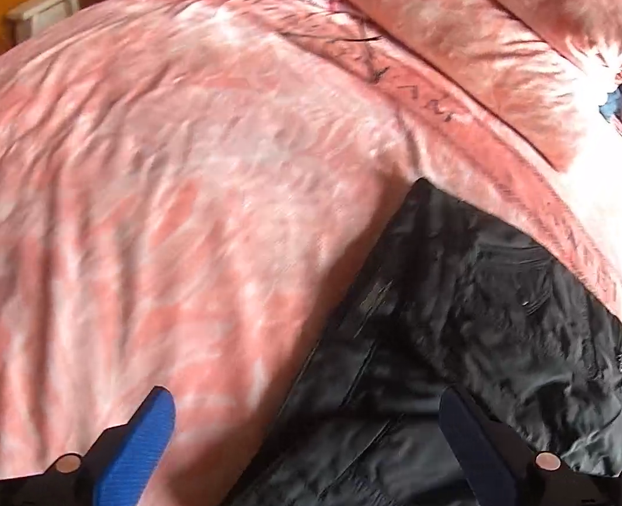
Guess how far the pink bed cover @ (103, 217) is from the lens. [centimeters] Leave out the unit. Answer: 23.2
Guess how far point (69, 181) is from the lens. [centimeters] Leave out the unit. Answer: 23.8
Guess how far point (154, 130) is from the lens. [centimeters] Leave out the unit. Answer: 28.5
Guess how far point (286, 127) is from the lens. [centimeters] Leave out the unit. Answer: 33.3
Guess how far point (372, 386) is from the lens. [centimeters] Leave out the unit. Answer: 20.9
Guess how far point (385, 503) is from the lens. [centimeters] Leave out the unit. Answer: 16.5
